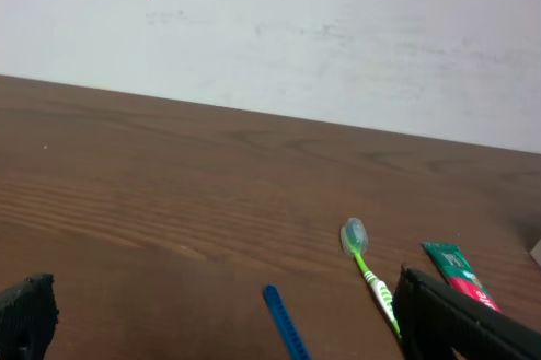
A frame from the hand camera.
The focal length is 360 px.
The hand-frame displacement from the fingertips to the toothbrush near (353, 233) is 0.130 meters right, 0.139 meters down and 0.207 meters forward.
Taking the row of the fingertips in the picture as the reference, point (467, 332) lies below it.
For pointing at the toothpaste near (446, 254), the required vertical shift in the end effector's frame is down.
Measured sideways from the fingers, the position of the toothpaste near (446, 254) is 0.221 meters right.
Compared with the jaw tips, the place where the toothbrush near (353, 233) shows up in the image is higher.
